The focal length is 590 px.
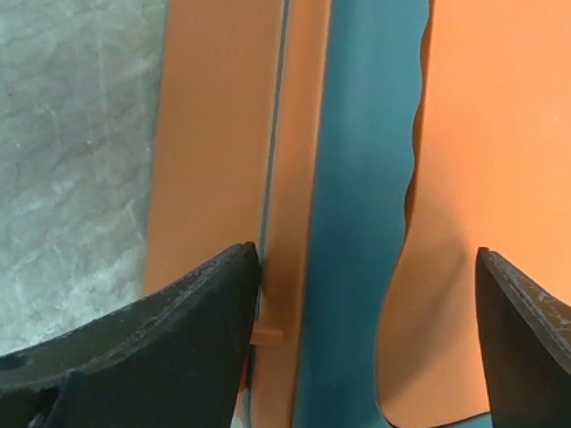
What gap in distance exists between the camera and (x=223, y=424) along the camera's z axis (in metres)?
0.12

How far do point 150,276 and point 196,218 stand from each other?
53 millimetres

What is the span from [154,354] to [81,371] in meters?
0.01

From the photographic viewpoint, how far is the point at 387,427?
0.15 metres

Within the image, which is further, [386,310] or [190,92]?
[190,92]

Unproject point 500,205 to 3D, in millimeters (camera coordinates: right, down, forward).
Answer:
(60, -2, 158)

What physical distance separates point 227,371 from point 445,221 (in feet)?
0.21

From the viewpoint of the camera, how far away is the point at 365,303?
5.51 inches

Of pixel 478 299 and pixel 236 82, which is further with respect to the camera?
pixel 236 82

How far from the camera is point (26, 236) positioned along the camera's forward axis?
25.4cm

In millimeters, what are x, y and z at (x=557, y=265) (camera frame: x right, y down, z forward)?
(83, 16, 171)

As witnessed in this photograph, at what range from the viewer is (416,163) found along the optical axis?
0.14m

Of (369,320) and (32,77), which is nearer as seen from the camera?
(369,320)

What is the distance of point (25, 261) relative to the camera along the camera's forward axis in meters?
0.25

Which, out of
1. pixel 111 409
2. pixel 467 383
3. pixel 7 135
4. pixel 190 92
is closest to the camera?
pixel 111 409

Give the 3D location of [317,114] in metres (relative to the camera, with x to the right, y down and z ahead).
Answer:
(0.008, -0.023, 0.134)

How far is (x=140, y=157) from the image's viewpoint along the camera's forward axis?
0.27 metres

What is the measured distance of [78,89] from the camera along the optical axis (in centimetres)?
25.6

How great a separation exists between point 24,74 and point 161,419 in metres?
0.19

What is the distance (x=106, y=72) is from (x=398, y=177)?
163 mm

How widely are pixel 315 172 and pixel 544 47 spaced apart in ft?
0.27

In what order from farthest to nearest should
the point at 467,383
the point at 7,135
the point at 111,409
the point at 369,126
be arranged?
the point at 7,135 → the point at 467,383 → the point at 369,126 → the point at 111,409

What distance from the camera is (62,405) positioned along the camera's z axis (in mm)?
67
